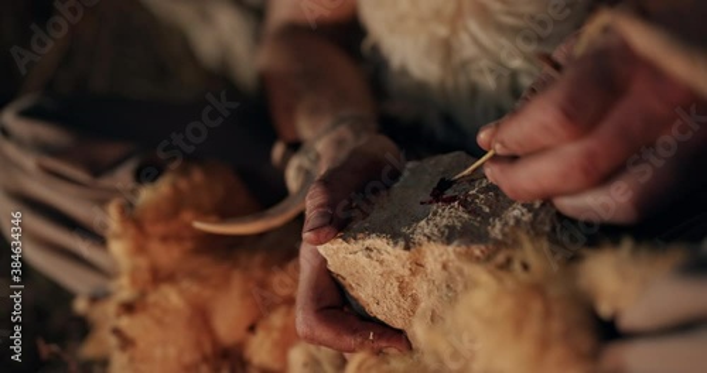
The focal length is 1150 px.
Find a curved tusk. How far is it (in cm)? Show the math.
Position in the image: (260, 218)
Endpoints: (195, 228), (313, 181)
Size in the image = √((313 - 195)² + (228 - 181)²) = 127 px
True size ≈ 10.0 cm
Distance from the camera = focal length · true size / size in the image = 1150 · 10.0 / 127 = 90.6 cm
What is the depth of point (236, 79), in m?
1.357
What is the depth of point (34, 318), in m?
1.255
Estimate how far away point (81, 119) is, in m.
1.118
